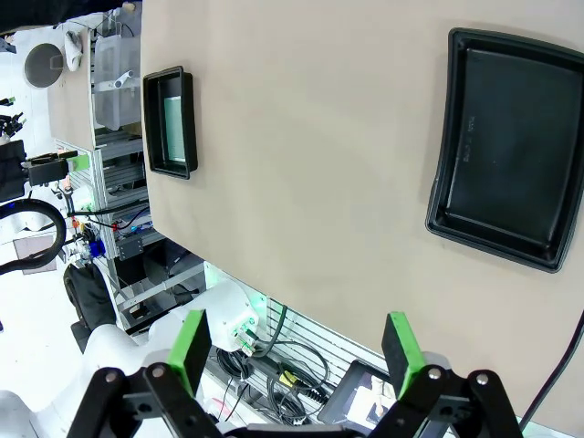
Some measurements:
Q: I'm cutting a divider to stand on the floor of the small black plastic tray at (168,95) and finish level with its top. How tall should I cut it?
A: About 2.8 cm
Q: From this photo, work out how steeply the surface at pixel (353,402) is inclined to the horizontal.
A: About 57°
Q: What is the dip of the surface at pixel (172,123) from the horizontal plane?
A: About 0°
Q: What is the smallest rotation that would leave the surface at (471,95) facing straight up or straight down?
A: About 3°
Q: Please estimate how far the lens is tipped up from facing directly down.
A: About 43°
